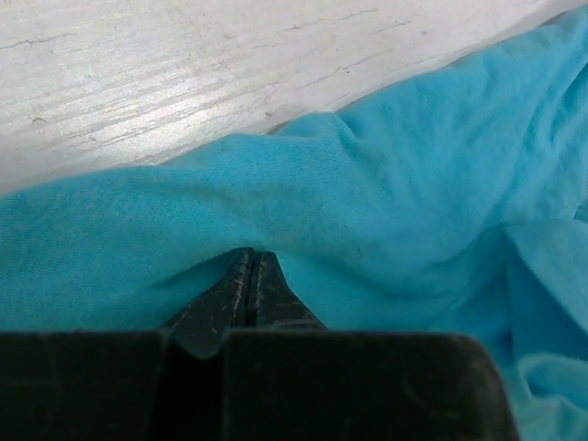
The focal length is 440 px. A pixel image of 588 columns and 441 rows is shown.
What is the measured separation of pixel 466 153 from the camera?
0.190 metres

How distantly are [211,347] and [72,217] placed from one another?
0.072 meters

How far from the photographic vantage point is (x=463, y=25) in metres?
0.197

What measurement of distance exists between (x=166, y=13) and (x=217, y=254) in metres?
0.079

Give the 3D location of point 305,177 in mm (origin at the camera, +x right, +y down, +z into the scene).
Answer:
(4, -15, 151)

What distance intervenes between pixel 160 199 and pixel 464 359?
11.1cm

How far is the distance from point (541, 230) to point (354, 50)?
122mm

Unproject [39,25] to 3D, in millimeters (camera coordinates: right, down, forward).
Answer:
(-72, -55, 117)

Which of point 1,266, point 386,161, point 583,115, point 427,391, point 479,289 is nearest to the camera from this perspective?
point 427,391

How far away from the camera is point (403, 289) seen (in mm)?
179

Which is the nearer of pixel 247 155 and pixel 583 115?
pixel 247 155

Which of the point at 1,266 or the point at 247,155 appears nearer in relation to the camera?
the point at 1,266

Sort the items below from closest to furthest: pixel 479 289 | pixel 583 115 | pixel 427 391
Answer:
1. pixel 427 391
2. pixel 479 289
3. pixel 583 115

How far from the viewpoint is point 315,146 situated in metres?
0.152

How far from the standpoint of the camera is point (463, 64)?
0.188m

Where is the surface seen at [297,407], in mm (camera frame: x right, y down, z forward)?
(0, 14, 32)

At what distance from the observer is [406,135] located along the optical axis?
0.579 ft

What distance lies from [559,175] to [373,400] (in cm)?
22.6

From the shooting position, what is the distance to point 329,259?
0.528 feet

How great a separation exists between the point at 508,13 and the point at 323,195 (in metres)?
0.142

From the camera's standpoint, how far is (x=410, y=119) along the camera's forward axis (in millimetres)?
177

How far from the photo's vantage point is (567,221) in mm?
212

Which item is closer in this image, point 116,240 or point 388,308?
point 116,240
